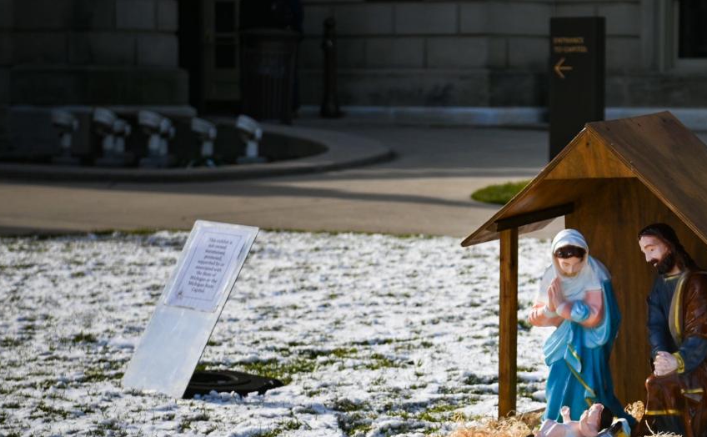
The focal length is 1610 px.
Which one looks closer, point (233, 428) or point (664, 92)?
point (233, 428)

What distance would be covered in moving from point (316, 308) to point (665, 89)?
16590 mm

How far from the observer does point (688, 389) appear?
5.57 meters

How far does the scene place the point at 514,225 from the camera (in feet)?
19.9

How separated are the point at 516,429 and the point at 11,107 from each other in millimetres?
17459

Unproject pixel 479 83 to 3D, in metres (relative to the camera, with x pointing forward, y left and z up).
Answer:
(25.12, -1.97, 2.10)

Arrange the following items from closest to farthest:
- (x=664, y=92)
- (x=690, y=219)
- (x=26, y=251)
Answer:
(x=690, y=219) → (x=26, y=251) → (x=664, y=92)

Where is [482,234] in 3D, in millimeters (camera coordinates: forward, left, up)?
(6066, -486, -61)

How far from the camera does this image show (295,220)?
13592mm

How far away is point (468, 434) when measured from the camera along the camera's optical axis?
19.4ft

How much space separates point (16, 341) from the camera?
8.31 m

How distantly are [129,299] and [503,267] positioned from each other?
3.99m

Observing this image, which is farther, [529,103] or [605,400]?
[529,103]

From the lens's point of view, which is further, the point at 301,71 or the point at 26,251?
the point at 301,71

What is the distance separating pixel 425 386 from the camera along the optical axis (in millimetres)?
7075

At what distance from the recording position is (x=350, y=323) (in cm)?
880

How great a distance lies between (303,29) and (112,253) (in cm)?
1493

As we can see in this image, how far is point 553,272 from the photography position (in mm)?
5749

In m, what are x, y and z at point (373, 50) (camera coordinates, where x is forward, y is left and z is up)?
(26.26, -0.32, 2.73)

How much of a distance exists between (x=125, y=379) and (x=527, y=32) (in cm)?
1919

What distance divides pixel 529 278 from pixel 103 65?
13.0 m

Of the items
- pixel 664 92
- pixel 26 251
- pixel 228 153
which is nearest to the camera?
pixel 26 251

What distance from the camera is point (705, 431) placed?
5.59 metres
